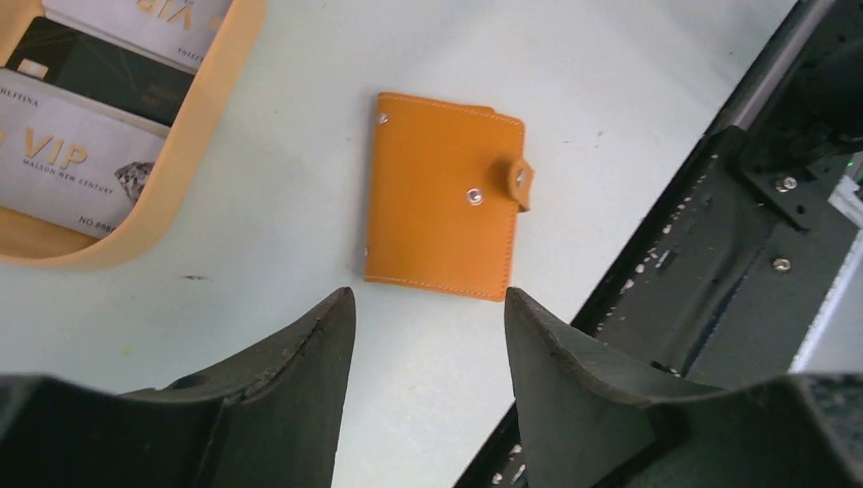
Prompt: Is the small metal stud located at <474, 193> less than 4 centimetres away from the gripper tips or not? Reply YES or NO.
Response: NO

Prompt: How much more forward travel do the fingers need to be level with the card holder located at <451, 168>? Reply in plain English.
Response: Along the gripper's pointing direction, the card holder located at <451, 168> lies ahead of the fingertips by 9.7 centimetres.

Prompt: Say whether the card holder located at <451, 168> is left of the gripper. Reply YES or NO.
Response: NO

